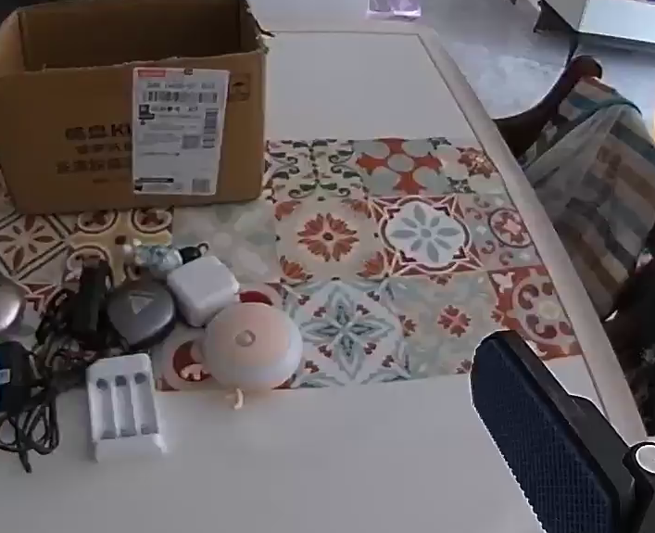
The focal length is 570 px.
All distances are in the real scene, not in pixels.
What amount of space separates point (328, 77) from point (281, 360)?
425 mm

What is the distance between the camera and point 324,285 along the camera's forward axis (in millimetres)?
474

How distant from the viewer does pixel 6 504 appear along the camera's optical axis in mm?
315

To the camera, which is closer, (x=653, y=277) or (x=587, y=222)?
(x=653, y=277)

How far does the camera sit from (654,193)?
51.2 centimetres

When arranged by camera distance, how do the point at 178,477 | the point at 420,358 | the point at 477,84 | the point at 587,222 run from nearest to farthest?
the point at 178,477 → the point at 420,358 → the point at 587,222 → the point at 477,84

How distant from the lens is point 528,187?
576mm

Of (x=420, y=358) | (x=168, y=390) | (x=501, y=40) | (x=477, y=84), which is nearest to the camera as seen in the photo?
(x=168, y=390)

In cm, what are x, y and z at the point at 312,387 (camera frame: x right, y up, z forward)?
(-0.9, -8.8, 41.1)

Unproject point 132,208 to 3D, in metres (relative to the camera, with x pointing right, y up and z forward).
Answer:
(-0.179, 0.052, 0.504)

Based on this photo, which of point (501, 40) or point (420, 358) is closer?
point (420, 358)

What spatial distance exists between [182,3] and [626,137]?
49.8 centimetres

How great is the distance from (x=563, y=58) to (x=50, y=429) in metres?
2.652

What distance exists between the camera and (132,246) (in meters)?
0.460

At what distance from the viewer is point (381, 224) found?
0.526 m

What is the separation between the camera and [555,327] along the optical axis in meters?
0.466

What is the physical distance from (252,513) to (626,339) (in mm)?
375

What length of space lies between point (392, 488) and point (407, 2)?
79.73 inches

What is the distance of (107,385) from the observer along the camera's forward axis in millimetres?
381

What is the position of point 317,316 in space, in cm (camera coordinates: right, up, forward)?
(-0.7, -4.0, 45.2)

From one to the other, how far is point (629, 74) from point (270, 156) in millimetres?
2484

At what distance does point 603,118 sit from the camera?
0.593 m

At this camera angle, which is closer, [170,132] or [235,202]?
[170,132]
